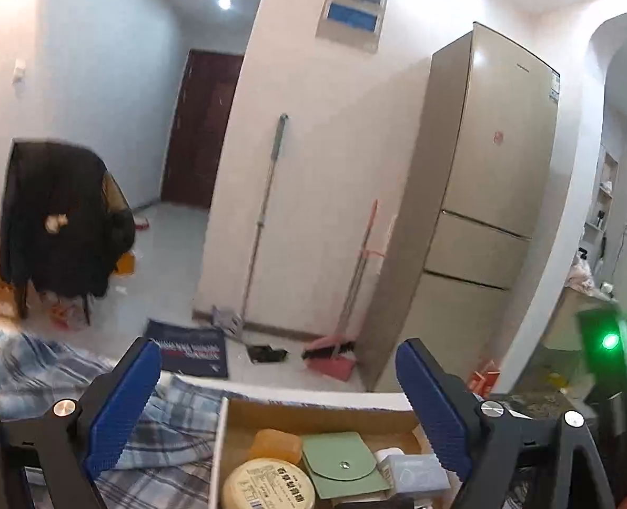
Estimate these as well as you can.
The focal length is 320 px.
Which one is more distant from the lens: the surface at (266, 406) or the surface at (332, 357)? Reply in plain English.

The surface at (332, 357), I'd say.

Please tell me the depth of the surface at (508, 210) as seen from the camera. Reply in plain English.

Looks like 3.9 ft.

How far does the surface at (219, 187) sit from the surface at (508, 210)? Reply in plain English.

4.4 ft

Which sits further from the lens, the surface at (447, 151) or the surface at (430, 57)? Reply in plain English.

My answer is the surface at (430, 57).

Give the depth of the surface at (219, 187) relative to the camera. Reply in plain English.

About 5.1 ft from the camera.

